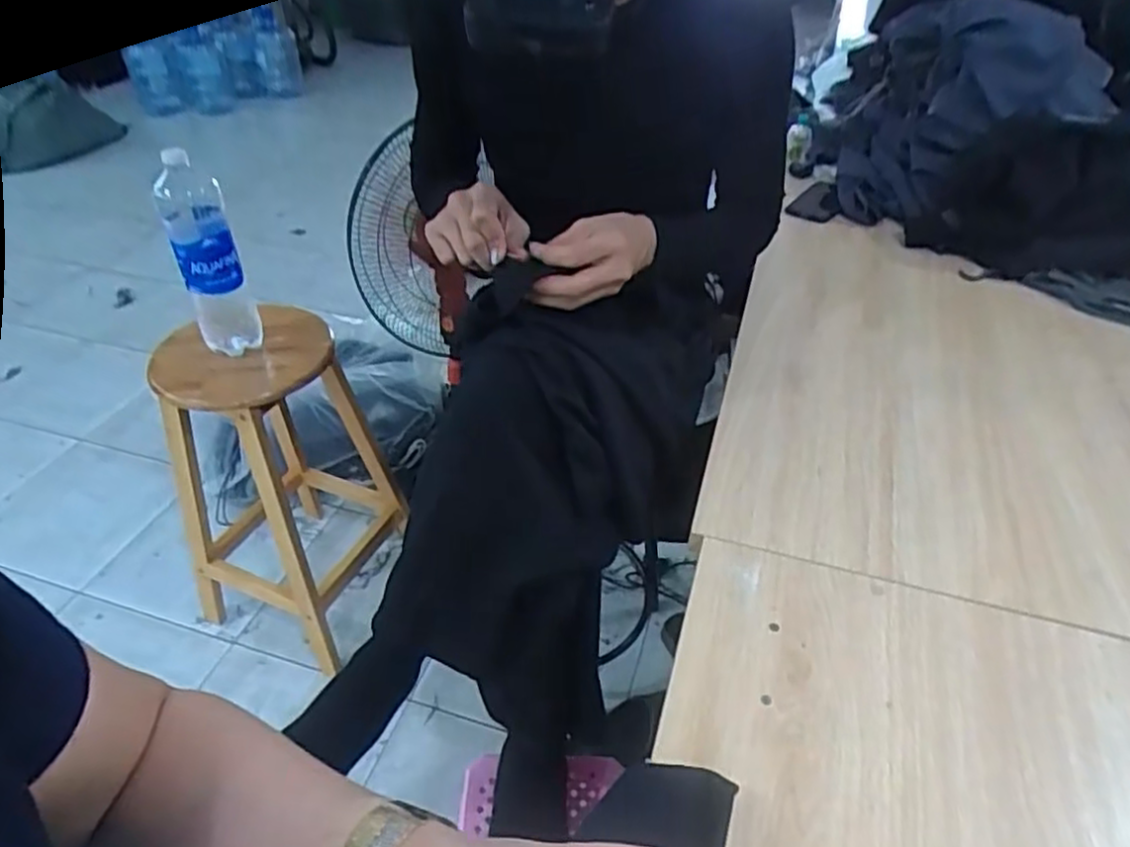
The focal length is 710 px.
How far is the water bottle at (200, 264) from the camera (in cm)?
107.1
